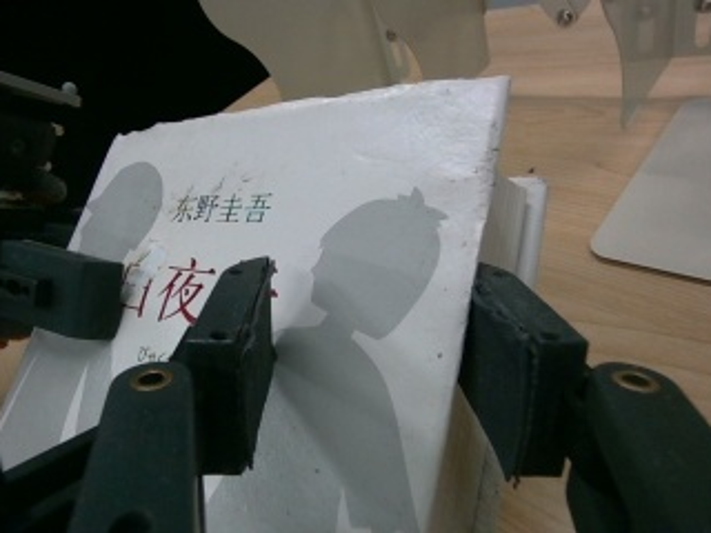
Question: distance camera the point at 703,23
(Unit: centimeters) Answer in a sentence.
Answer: In camera coordinates, the point at 703,23 has a depth of 25.9 cm.

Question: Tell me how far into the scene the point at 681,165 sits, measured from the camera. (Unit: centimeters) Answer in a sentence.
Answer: The camera sees the point at 681,165 at a depth of 23.5 cm.

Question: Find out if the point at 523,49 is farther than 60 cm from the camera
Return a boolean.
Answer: False

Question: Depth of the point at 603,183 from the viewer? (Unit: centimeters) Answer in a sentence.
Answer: The range from the camera to the point at 603,183 is 24.8 cm.

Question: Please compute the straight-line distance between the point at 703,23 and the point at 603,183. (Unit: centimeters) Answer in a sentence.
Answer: As the crow flies, the point at 703,23 to the point at 603,183 is 10.1 cm.

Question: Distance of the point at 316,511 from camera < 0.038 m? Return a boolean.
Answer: False

